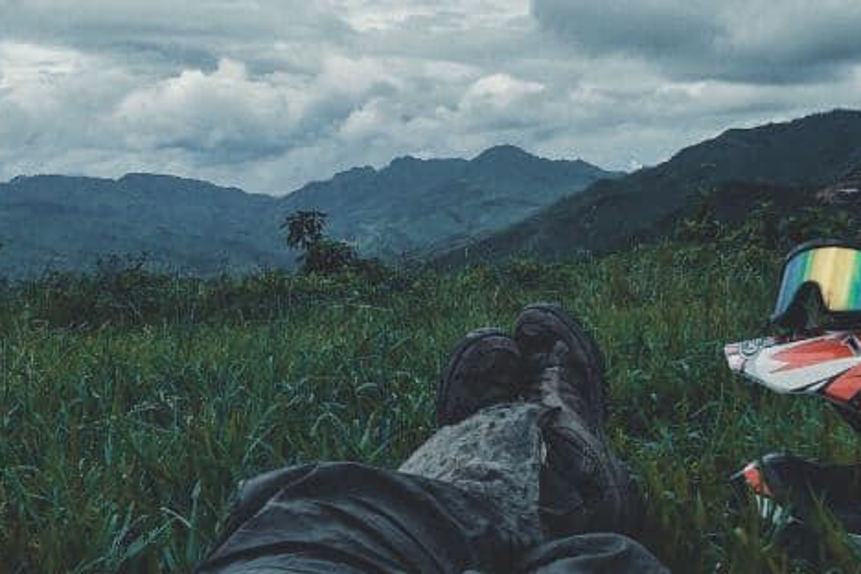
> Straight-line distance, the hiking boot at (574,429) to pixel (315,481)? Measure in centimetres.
around 46.2 cm
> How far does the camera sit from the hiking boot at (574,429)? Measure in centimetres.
around 143.8 cm
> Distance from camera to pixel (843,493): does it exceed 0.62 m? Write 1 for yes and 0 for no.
1
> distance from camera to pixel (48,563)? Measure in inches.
around 53.5 in
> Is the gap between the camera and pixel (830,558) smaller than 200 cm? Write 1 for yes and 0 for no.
1
